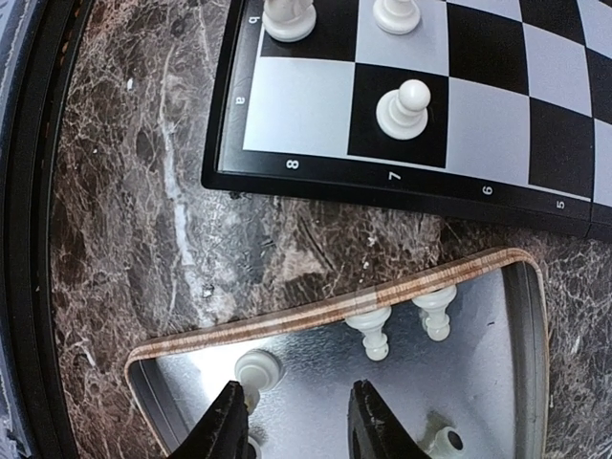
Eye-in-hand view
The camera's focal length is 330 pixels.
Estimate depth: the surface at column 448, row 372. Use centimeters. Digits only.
11.2
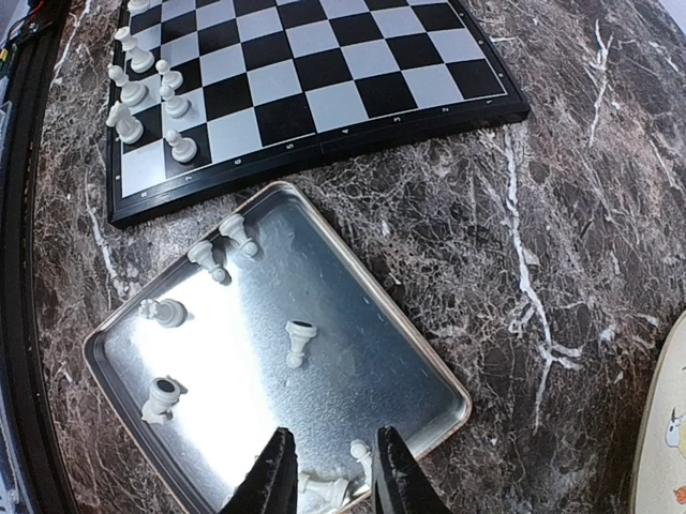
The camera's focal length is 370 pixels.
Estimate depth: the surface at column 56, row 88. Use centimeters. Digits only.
25.7
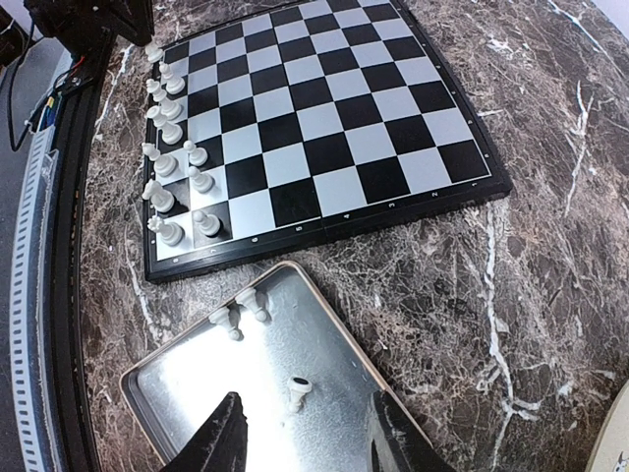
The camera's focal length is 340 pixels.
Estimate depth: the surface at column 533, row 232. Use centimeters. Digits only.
21.4
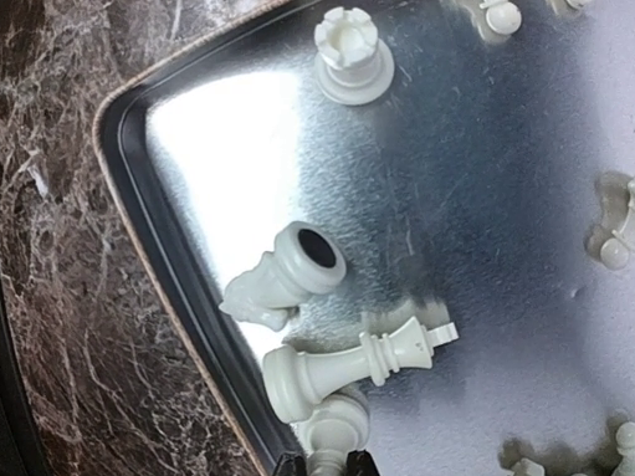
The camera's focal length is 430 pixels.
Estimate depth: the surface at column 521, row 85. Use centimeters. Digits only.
9.0
